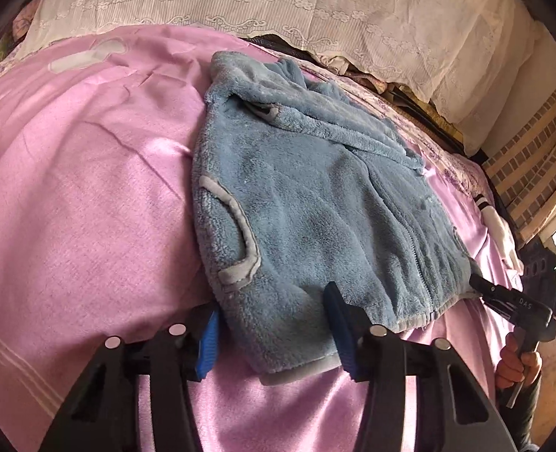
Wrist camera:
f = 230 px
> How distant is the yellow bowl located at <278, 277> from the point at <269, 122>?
Not visible.
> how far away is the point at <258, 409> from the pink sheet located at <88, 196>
14.0 centimeters.
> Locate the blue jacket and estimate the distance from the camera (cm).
<309, 211>, 15.2 centimeters
